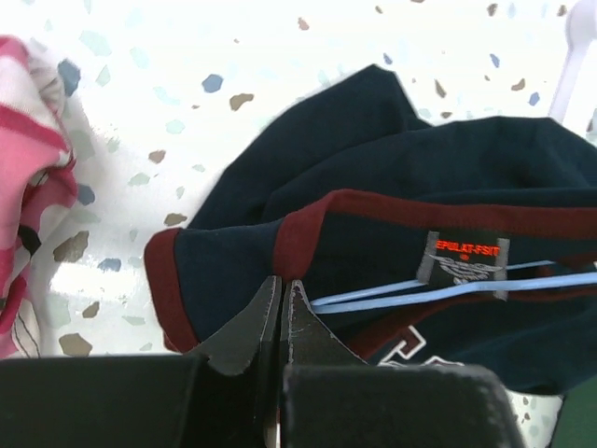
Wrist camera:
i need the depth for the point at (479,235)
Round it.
about 17 cm
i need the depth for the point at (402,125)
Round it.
about 26 cm
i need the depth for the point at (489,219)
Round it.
about 17 cm
